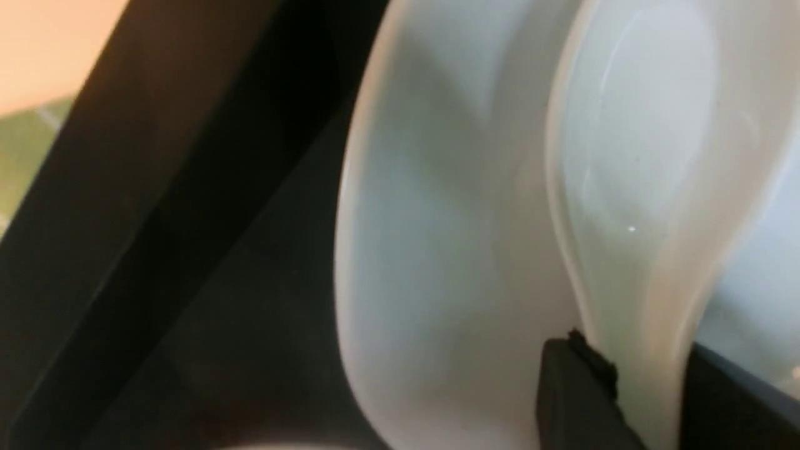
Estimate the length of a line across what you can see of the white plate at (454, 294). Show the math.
Real size ≈ 4.7 cm
Edges: (337, 225), (550, 225)
Apparent size = 550 - 337 = 213 px
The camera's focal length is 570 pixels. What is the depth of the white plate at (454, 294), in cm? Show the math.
Depth = focal length * real size / apparent size = 570 * 4.7 / 213 = 12.6 cm
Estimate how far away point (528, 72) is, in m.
0.12
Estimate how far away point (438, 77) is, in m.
0.12
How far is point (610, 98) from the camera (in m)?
0.11
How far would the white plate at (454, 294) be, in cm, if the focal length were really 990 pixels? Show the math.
Depth = focal length * real size / apparent size = 990 * 4.7 / 213 = 21.8 cm
